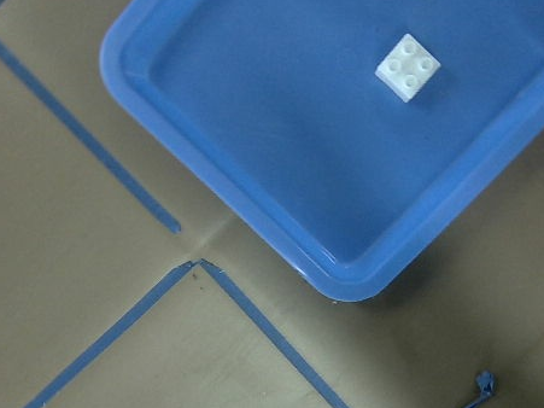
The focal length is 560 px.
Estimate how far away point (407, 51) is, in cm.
39.6
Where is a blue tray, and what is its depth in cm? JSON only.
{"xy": [252, 82], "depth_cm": 42.2}
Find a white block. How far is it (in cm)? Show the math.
Location: (408, 65)
Edge pixels: (390, 86), (424, 49)
Size in the image = √((424 − 390)² + (86 − 49)²) = 50 px
True size ≈ 3.5 cm
Distance from the camera = focal length × true size / size in the image = 560 × 3.5 / 50 = 39.2 cm
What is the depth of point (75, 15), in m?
0.419
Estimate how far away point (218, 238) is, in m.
0.443
